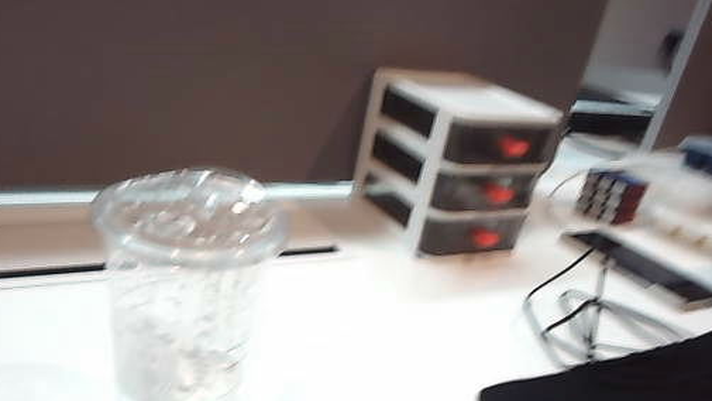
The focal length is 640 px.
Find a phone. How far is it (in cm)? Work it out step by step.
Pixel: (677, 287)
Endpoints: (572, 233), (710, 306)
Apparent size = sqrt((710 - 572)^2 + (306 - 233)^2) = 156 px
Physical size: about 16.7 cm
Distance = focal length * physical size / apparent size = 640 * 16.7 / 156 = 68.5 cm
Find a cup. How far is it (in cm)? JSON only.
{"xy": [191, 236], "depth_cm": 29.5}
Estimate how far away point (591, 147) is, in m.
1.25
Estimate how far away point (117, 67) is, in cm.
58.6
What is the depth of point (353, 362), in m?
0.48
